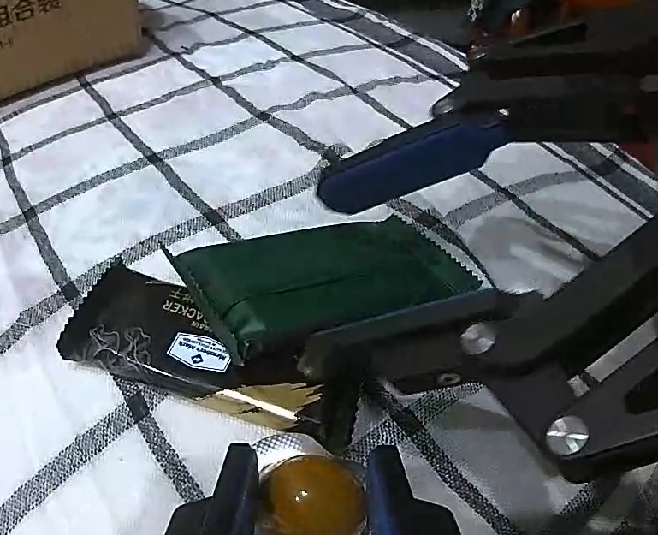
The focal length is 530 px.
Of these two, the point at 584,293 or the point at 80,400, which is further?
the point at 80,400

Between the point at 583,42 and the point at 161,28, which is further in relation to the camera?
the point at 161,28

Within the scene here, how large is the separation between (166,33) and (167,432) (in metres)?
0.300

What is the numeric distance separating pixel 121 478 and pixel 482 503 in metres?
0.098

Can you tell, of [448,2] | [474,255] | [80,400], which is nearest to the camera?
[80,400]

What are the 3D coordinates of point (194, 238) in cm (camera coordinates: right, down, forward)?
(-5.0, -1.1, 19.1)

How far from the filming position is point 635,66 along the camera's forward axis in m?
0.119

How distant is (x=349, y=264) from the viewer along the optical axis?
0.159 meters

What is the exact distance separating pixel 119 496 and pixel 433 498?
84mm

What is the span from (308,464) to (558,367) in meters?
0.062

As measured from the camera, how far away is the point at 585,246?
208mm

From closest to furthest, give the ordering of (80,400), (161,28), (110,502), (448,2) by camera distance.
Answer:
(110,502) → (80,400) → (161,28) → (448,2)

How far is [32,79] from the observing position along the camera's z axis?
0.874ft

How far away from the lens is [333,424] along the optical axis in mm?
134

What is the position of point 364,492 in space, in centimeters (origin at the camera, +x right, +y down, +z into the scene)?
(0.9, 5.4, 11.9)

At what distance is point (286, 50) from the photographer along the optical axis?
31.8 centimetres

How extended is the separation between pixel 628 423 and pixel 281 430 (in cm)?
9.1

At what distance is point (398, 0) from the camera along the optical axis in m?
2.540

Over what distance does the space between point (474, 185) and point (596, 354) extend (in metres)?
0.144

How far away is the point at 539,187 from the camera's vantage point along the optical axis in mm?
233

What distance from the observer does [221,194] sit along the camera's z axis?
21.0cm

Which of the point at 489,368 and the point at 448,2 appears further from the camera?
the point at 448,2

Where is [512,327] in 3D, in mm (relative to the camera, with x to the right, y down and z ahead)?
(36, 11, 98)
